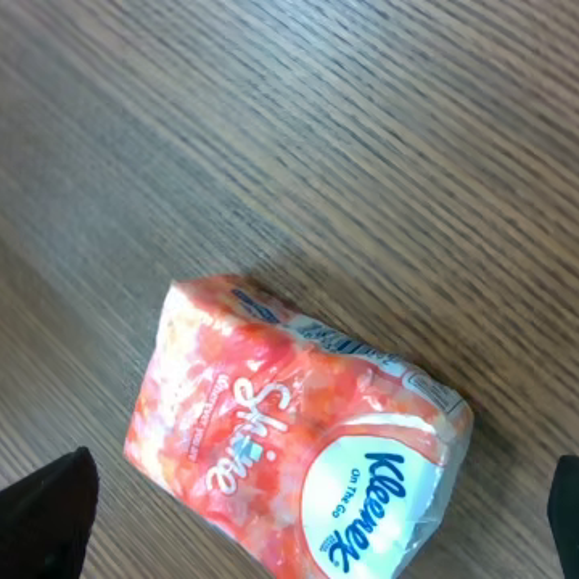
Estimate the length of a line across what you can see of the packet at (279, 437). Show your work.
Real size ≈ 7.6 cm
Edges: (147, 370), (439, 518)
Size in pixels = sqrt((439 - 147)^2 + (518 - 370)^2) = 327 px
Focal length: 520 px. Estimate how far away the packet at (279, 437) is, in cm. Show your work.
Depth = focal length * real size / size in pixels = 520 * 7.6 / 327 = 12.1 cm
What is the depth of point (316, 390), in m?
0.11
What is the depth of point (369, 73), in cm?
12.2
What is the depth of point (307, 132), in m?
0.13
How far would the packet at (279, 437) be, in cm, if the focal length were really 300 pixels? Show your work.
Depth = focal length * real size / size in pixels = 300 * 7.6 / 327 = 7.0 cm
